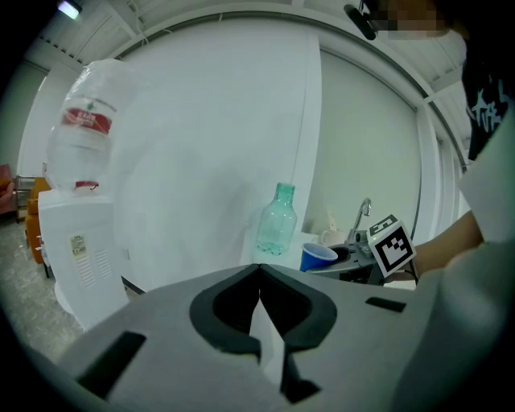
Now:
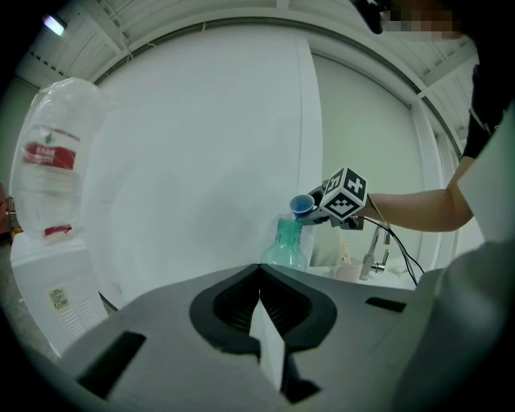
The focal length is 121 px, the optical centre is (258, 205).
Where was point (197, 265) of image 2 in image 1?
[207, 224]
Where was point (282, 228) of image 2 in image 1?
[280, 189]
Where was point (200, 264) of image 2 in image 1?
[210, 223]
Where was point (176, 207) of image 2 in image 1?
[194, 174]
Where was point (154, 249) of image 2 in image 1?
[170, 210]
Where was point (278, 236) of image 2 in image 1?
[276, 195]
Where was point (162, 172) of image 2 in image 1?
[183, 146]
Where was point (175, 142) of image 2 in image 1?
[196, 122]
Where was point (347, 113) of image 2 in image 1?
[347, 108]
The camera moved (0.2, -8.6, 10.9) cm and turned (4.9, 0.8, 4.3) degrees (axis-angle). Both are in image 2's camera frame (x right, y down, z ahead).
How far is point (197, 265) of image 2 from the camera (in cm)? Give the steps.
Match in image 1: (207, 224)
Lens distortion: too large to triangulate
Estimated depth: about 42.9 cm
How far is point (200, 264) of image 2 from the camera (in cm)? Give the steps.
Match in image 1: (210, 223)
Lens distortion: too large to triangulate
Estimated depth: about 42.9 cm
